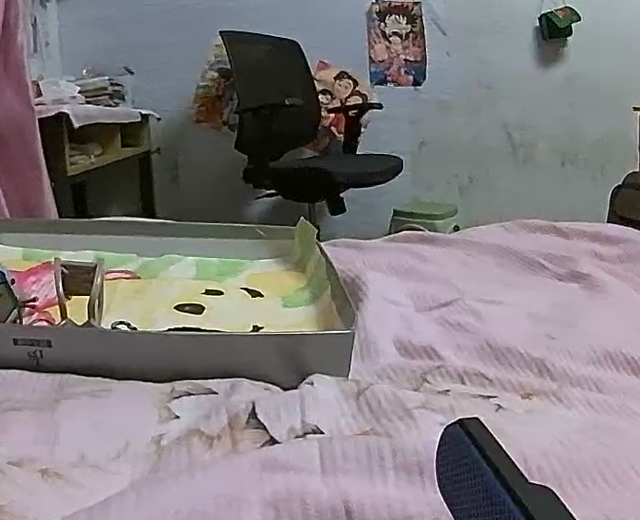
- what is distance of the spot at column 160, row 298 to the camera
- 1.4 ft
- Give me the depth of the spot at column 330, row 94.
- 7.4 ft
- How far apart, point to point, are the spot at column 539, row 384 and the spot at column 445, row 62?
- 7.2 ft
